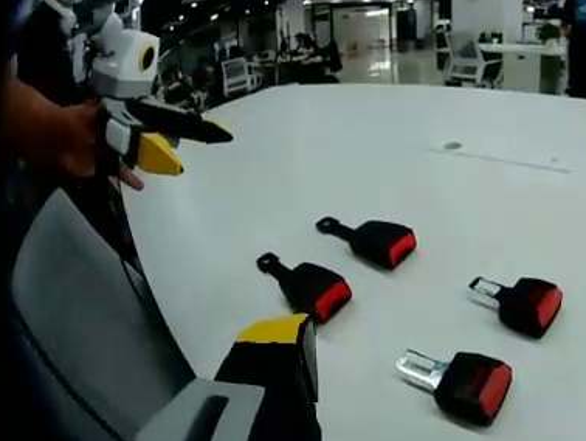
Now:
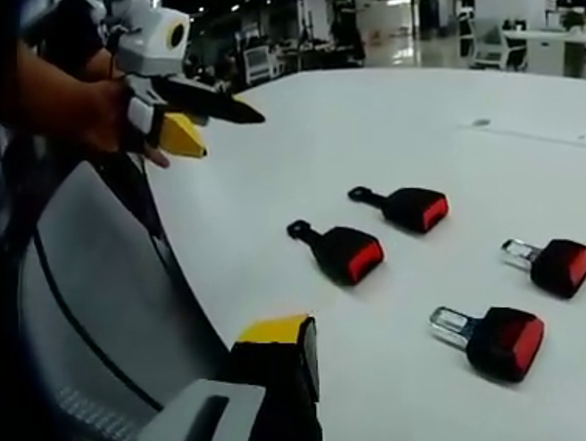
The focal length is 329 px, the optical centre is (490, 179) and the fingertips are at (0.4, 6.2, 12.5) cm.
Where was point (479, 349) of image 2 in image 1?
[447, 394]
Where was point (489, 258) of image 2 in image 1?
[457, 296]
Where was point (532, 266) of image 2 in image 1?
[500, 306]
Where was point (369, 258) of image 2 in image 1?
[336, 297]
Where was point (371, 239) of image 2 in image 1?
[338, 278]
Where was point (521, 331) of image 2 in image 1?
[488, 377]
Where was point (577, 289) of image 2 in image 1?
[546, 329]
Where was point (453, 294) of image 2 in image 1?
[421, 335]
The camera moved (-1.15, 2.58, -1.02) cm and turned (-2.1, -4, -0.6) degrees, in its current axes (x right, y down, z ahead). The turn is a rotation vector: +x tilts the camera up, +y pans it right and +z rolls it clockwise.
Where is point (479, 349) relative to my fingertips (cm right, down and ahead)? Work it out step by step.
Match in image 1: (447, 394)
Lens distortion: too large to triangulate
Estimated depth ≈ 22.0 cm
Right of the camera ≈ -0.8 cm
Down from the camera ≈ 12.5 cm
Offset = (right, down, depth) - fingertips = (-0.8, 12.5, 22.0) - (0.4, 6.2, 12.5) = (-1.2, 6.3, 9.5) cm
Between the fingers? no
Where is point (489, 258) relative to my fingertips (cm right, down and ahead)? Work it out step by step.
Match in image 1: (457, 296)
Lens distortion: too large to triangulate
Estimated depth ≈ 34.5 cm
Right of the camera = (x - centre x) × depth / focal length = (489 - 490) × 34.5 / 329 = -0.1 cm
Down from the camera = (y - centre y) × depth / focal length = (258 - 179) × 34.5 / 329 = 8.3 cm
Offset = (right, down, depth) - fingertips = (-0.1, 8.3, 34.5) - (0.4, 6.2, 12.5) = (-0.5, 2.1, 22.0) cm
Between the fingers? no
